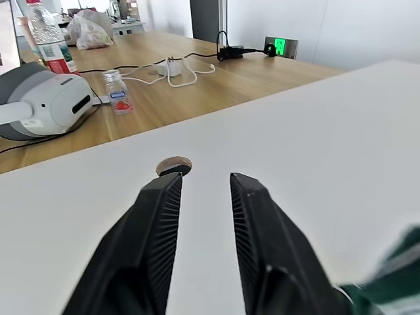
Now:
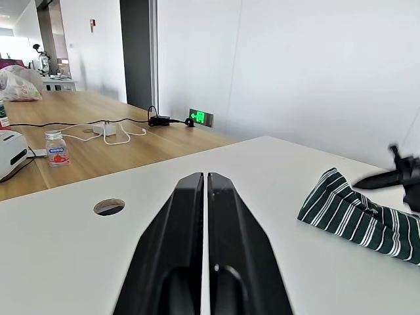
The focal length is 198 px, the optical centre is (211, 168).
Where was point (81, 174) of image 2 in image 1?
[145, 124]
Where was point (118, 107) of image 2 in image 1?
[184, 44]
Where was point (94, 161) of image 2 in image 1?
[158, 107]
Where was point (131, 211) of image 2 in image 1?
[199, 175]
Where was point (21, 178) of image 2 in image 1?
[87, 129]
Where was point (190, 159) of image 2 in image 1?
[274, 101]
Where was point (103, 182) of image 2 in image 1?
[166, 134]
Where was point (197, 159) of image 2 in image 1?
[282, 100]
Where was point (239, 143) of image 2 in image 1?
[347, 73]
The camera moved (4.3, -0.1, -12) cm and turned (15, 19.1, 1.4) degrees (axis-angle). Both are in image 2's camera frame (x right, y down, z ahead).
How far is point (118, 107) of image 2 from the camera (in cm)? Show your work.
In image 1: (184, 44)
Lens distortion: small
With the camera's turn undone = (184, 44) rotated by (-15, -19.1, -1.4) degrees = (116, 100)
Shift in y = 100 - 107 = -7 px, too small to triangulate
Depth by eye ≈ 110.4 cm
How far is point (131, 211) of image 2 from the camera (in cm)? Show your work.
In image 1: (199, 175)
Lens distortion: small
With the camera's turn undone = (199, 175) rotated by (-15, -19.1, -1.4) degrees = (127, 233)
Shift in y = 233 - 211 = 22 px
Pixels from centre = 233 - 168 = 65 px
Depth = (focal length · move down - pixels from centre · move ahead) / shift = (198 · (-0.1) - 65 · (-12)) / 22 = (-19.8 - (-780)) / 22 = 760.2 / 22 = 34.6 cm
